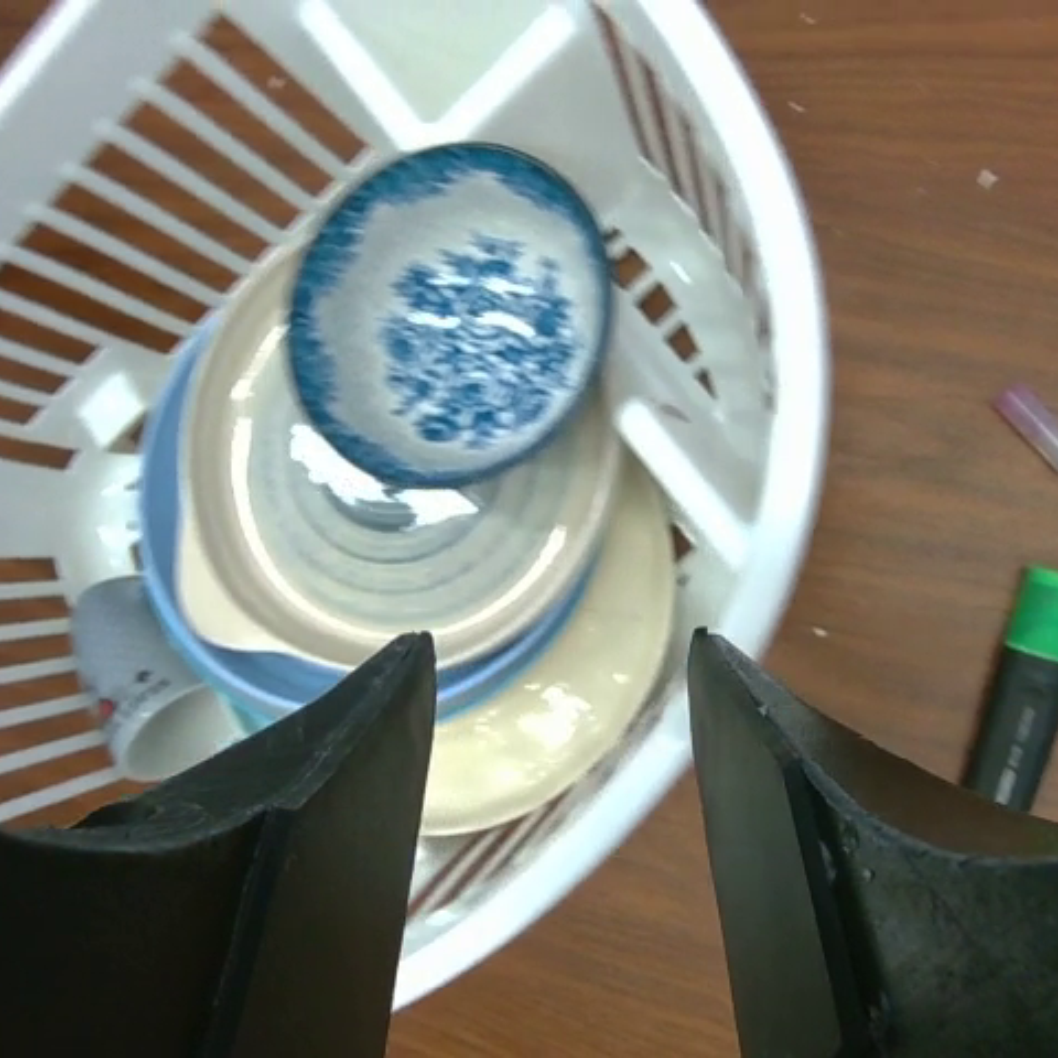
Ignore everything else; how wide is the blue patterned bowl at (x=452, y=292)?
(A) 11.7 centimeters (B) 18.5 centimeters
A
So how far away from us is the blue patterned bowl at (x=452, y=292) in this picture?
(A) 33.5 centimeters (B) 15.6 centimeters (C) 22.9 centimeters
A
